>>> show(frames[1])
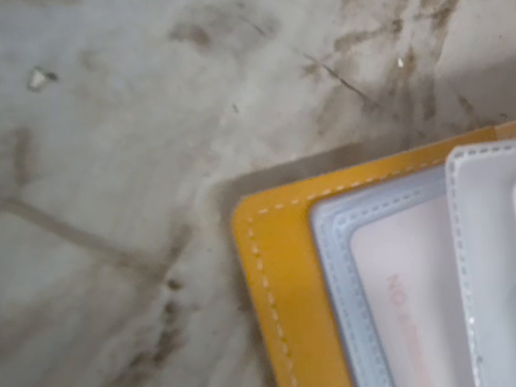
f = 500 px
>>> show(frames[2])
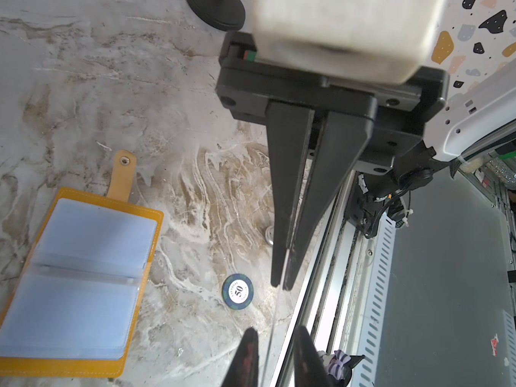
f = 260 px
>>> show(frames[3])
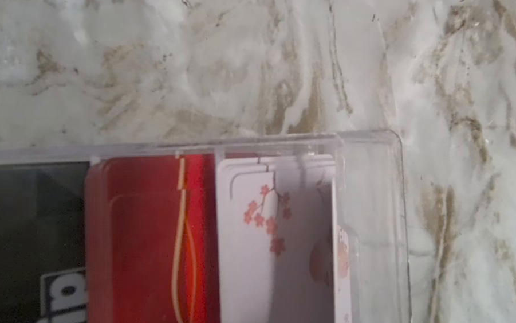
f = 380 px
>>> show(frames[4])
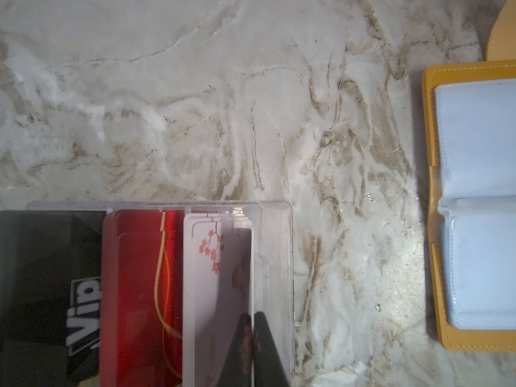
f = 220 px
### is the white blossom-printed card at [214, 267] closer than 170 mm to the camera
yes

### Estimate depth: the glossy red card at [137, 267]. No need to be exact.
Estimated at 92 mm.

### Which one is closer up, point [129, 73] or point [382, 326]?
Point [382, 326], I think.

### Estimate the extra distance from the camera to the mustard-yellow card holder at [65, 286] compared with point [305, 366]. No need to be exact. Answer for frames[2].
The mustard-yellow card holder at [65, 286] is 178 mm farther back.

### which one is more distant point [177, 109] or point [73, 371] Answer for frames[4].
Point [177, 109], I'd say.

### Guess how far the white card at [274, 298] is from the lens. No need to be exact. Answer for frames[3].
It's 114 mm away.

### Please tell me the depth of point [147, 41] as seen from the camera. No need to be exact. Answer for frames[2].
It's about 415 mm away.

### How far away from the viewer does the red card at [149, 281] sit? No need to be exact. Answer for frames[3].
Looks like 114 mm.

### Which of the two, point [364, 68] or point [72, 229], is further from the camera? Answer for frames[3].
Point [364, 68] is farther.

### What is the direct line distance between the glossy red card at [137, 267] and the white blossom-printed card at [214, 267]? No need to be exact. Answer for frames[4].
Looks like 33 mm.

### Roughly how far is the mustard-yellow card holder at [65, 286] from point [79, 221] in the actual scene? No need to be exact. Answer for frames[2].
Best guess: 59 mm.

